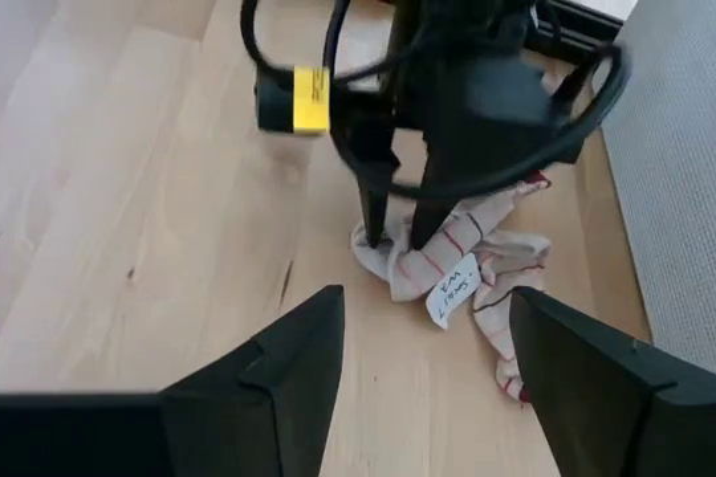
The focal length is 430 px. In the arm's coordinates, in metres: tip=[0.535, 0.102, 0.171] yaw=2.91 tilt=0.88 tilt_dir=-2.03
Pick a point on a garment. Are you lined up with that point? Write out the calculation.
Garment: at (512, 252)
Where the gripper would land if it went straight down: (326, 401)
Offset right in the picture ≈ 0.122 m
Offset up in the picture ≈ 0.103 m
Picture right, in the arm's axes = (cos(yaw), sin(yaw)) = (cos(2.91), sin(2.91)) = (-0.973, 0.230)
Picture up, in the arm's axes = (-sin(yaw), cos(yaw)) = (-0.230, -0.973)
Move = offset right × picture right + offset up × picture up = 0.122 × (-0.973, 0.230) + 0.103 × (-0.230, -0.973) = (-0.142, -0.072) m
Target = tip + move = (0.535, 0.102) + (-0.142, -0.072) = (0.393, 0.030) m
Length of the move = √((-0.142)² + (-0.072)²) = 0.159 m
Lined up (within 0.02 m)? 0.159 ≥ 0.02, so no
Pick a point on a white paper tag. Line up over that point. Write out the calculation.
White paper tag: at (459, 284)
Where the gripper would land if it went straight down: (326, 401)
Offset right in the picture ≈ 0.084 m
Offset up in the picture ≈ 0.077 m
Picture right, in the arm's axes = (cos(yaw), sin(yaw)) = (cos(2.91), sin(2.91)) = (-0.973, 0.230)
Picture up, in the arm's axes = (-sin(yaw), cos(yaw)) = (-0.230, -0.973)
Move = offset right × picture right + offset up × picture up = 0.084 × (-0.973, 0.230) + 0.077 × (-0.230, -0.973) = (-0.099, -0.056) m
Target = tip + move = (0.535, 0.102) + (-0.099, -0.056) = (0.436, 0.046) m
Length of the move = √((-0.099)² + (-0.056)²) = 0.114 m
Lined up before moving (within 0.02 m)? 0.114 ≥ 0.02, so no
